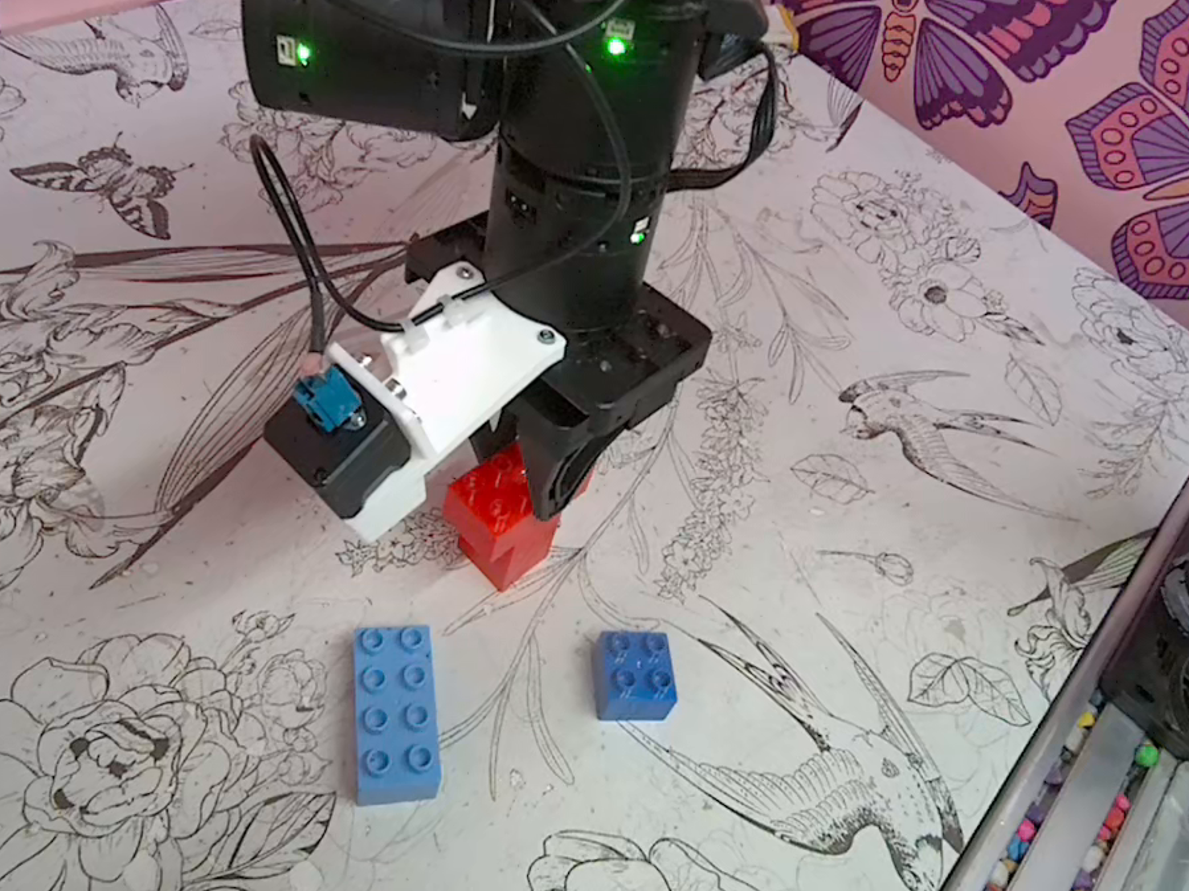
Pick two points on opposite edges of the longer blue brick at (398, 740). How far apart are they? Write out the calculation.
Physical size ~ 6.6 cm
Endpoints: (398, 626), (398, 802)
Size in pixels = 802 - 626 = 176 px
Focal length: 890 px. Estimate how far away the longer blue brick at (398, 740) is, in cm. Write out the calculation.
Depth = focal length * physical size / size in pixels = 890 * 6.6 / 176 = 33.4 cm
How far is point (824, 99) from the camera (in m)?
0.767
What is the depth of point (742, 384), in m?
0.538
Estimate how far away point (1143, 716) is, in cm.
45.4
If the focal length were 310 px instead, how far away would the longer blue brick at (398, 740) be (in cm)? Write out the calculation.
Depth = focal length * physical size / size in pixels = 310 * 6.6 / 176 = 11.6 cm
